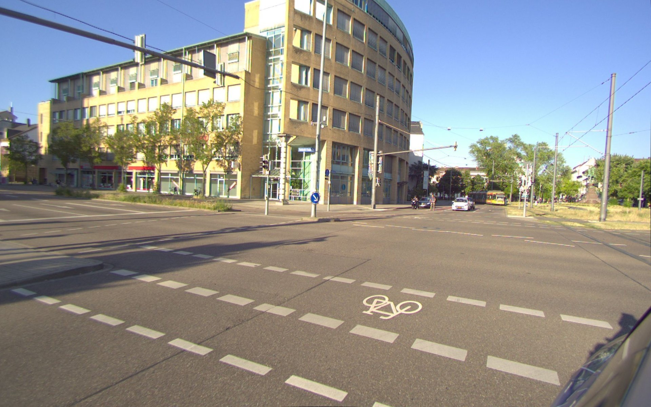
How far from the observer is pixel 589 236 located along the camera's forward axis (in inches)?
536

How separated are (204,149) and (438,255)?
35.7m

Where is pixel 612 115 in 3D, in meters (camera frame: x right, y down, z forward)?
(22.40, -6.19, 25.90)

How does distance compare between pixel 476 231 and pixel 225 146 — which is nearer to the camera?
pixel 476 231

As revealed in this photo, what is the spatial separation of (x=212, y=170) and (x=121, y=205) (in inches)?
863

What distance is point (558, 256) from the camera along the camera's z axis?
8.54 m

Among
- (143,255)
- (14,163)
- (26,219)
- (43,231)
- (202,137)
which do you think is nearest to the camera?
(143,255)

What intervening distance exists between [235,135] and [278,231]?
107 feet

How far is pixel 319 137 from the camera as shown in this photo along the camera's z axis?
36460 mm

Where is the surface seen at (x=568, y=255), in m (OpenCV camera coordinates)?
(6.37, 1.40, 8.68)

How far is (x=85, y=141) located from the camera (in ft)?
163

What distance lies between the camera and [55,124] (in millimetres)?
65221

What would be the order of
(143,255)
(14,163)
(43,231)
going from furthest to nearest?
(14,163) → (43,231) → (143,255)

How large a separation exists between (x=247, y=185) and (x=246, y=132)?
639 cm

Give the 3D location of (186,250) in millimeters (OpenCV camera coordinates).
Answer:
(-3246, 1190, 8137)

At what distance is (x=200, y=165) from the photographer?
45.2 meters

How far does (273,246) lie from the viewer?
8.97 metres

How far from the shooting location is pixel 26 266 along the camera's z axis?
6.06 meters

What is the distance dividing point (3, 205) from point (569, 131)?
40022 mm

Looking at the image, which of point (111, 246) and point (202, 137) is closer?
point (111, 246)

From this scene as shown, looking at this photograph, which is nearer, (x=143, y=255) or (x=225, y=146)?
(x=143, y=255)

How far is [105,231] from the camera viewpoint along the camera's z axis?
11.1 metres

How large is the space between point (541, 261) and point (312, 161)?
34.2 metres
